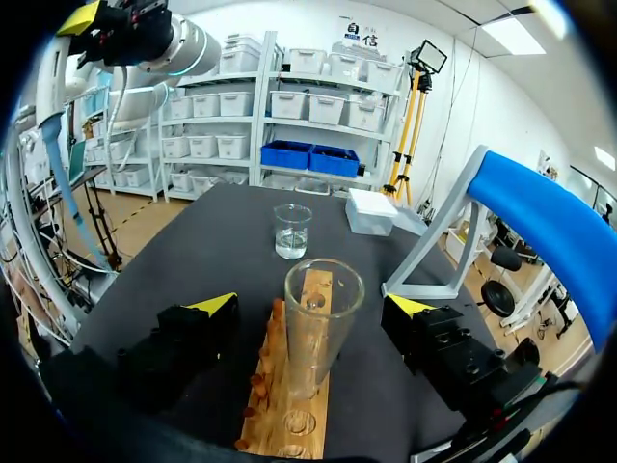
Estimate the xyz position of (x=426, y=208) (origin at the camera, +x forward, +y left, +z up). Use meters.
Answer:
(2.308, -1.457, 0.213)

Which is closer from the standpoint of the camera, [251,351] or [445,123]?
[251,351]

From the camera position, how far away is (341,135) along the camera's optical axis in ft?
6.737

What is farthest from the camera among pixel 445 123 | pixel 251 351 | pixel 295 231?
pixel 445 123

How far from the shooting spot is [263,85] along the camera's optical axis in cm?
137.7

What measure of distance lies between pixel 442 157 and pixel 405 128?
3.702ft

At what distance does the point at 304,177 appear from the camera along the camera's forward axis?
2147mm

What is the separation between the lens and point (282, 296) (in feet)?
0.958

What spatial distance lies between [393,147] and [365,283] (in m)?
1.564

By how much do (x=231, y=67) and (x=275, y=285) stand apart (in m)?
1.910

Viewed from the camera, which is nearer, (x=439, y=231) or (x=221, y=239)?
(x=439, y=231)

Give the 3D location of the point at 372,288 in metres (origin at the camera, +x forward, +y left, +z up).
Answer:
(0.326, -0.103, -0.108)

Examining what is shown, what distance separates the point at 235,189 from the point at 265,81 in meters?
1.318

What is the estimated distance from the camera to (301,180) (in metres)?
2.088

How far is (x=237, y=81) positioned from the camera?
5.322ft

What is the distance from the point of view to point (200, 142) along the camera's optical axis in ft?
5.391

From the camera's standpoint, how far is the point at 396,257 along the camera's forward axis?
1.347 ft

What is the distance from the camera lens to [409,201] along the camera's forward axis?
1974 mm

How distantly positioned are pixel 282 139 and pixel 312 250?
201.1 centimetres

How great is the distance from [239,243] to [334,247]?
19.3cm

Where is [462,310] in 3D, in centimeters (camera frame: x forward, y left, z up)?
(28.1, -28.1, -15.9)

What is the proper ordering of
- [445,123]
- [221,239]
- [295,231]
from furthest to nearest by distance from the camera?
[445,123]
[221,239]
[295,231]

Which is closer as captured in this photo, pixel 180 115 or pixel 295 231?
pixel 295 231
